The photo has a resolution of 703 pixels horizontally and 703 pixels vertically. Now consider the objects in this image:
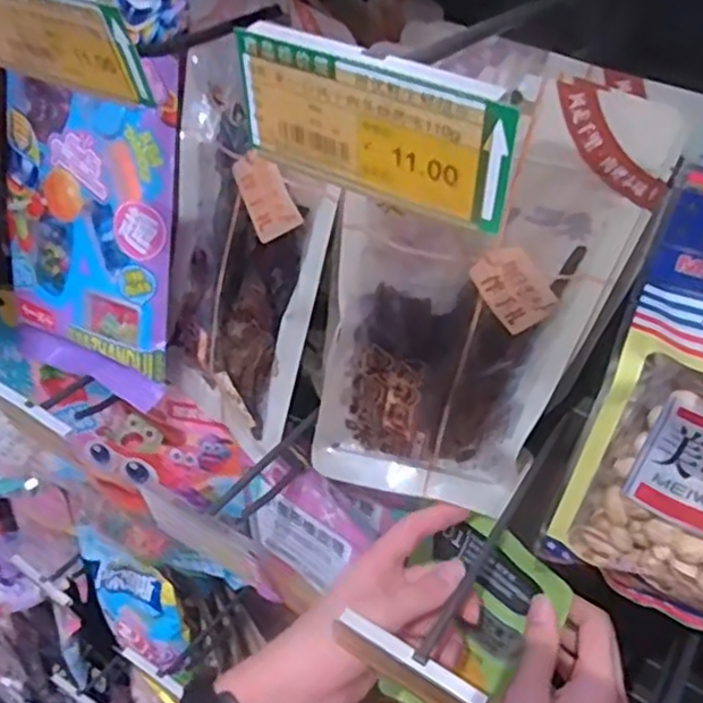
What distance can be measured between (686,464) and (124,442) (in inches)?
17.07

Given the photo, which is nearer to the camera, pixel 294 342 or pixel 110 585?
pixel 294 342

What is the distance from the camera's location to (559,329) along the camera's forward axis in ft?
1.285

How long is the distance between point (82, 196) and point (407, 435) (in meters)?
0.260

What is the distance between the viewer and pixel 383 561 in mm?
467

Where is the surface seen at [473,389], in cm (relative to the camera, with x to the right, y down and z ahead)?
(6.8, 2.1, 41.6)

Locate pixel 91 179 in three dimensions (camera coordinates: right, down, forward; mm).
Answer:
(-166, -110, 477)

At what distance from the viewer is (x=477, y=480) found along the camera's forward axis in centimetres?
47.6

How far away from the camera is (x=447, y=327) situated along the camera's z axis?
0.389m

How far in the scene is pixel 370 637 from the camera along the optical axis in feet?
1.220

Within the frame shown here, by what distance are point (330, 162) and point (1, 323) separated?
1.604 ft

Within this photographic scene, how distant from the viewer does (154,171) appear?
45.3cm

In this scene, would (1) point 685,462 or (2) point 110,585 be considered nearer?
(1) point 685,462

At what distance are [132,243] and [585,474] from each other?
0.310m

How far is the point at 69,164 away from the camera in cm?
47.6

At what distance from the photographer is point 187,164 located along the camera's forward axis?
456 millimetres

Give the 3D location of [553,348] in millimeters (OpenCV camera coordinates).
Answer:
(108, -2, 400)

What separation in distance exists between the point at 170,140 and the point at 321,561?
307 millimetres

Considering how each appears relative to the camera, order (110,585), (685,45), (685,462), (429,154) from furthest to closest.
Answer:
1. (110,585)
2. (685,45)
3. (685,462)
4. (429,154)

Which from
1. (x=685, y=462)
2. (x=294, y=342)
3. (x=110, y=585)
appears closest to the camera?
(x=685, y=462)

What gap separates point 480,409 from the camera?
1.397ft

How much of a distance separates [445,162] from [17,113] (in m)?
0.390
